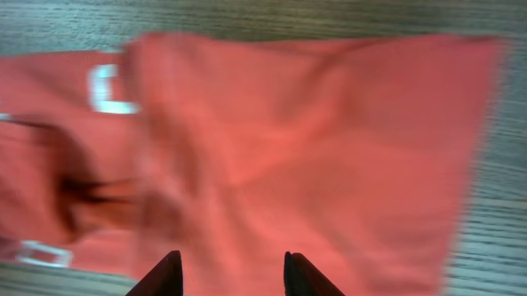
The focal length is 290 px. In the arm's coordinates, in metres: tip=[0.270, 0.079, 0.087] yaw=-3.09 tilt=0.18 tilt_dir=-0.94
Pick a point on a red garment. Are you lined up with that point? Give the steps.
Red garment: pixel (292, 148)
Spot straight below the gripper: (256, 172)
Gap right in the picture ≈ 0.023 m
Gap up in the picture ≈ 0.017 m
Picture right, in the arm's axes = (cos(yaw), sin(yaw)) = (cos(-3.09), sin(-3.09)) = (-0.999, -0.052)
Picture up, in the arm's axes = (-sin(yaw), cos(yaw)) = (0.052, -0.999)
Move = gap right × picture right + gap up × picture up = 0.023 × (-0.999, -0.052) + 0.017 × (0.052, -0.999) = (-0.022, -0.018) m
Target = tip + move = (0.270, 0.079) + (-0.022, -0.018) = (0.248, 0.061) m
Distance to move = √((-0.022)² + (-0.018)²) = 0.028 m
Lined up (within 0.02 m)? 0.028 ≥ 0.02, so no
